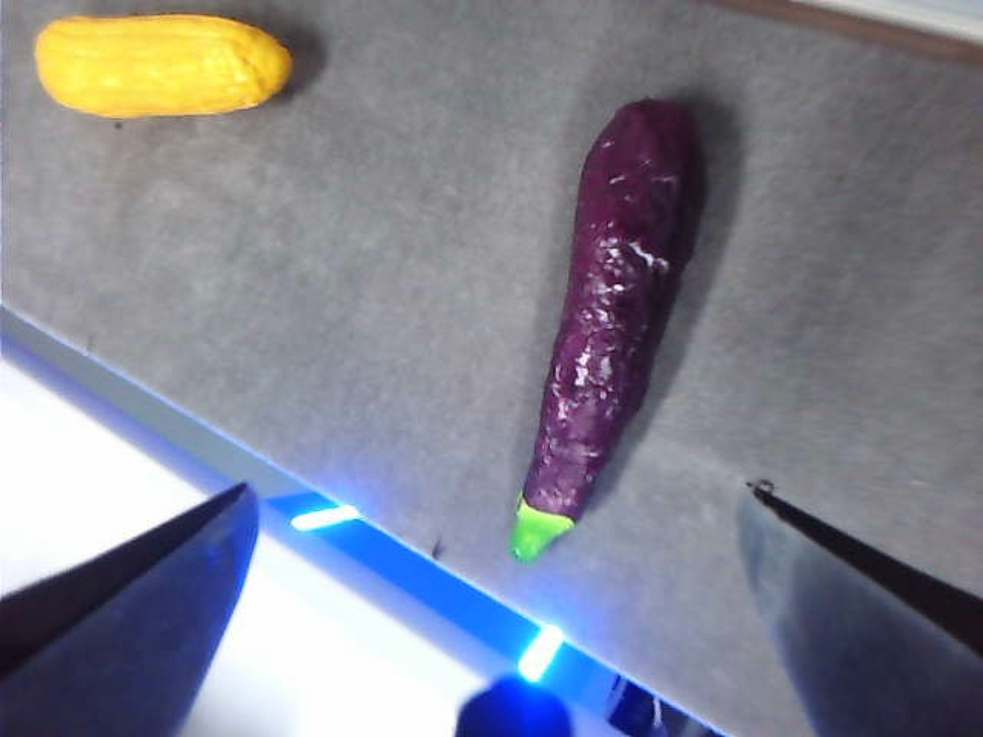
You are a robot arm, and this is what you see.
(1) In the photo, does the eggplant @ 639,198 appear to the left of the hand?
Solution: No.
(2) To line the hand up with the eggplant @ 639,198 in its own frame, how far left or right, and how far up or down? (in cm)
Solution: Right: 4.3 cm, then up: 4.3 cm.
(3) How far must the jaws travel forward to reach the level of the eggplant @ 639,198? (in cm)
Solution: Approximately 10.5 cm.
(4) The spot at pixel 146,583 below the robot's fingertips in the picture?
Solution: Yes.
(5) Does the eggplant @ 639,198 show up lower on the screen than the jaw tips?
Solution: No.
